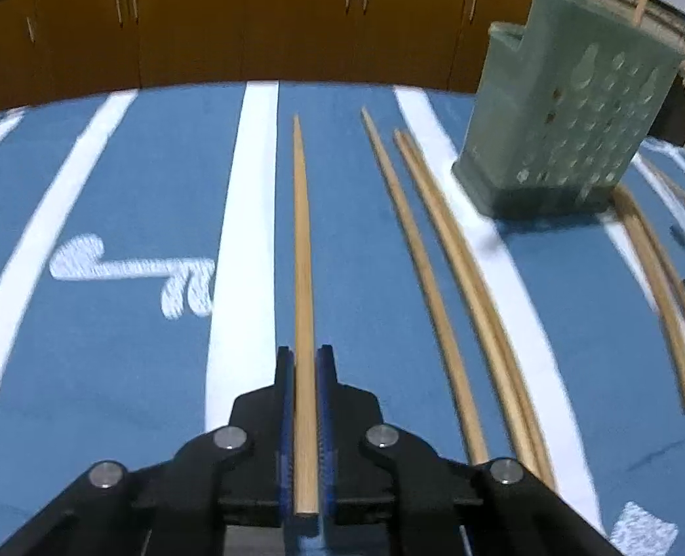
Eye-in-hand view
For this image, is the camera closer to the spot at pixel [613, 490] or not, when compared with the spot at pixel [461, 517]?
no
For this image, is the camera closer to the spot at pixel [16, 547] or not, when compared with the loose wooden chopsticks at [430, 290]?
yes
For this image, is the camera closer to the spot at pixel [539, 281] or not, when compared with the spot at pixel [54, 350]?
no
Distance from the spot at pixel [613, 490] to the spot at pixel [16, 547] in mm?
205 mm
What's the depth of the spot at pixel [9, 168] in this frame in mm?
225 mm
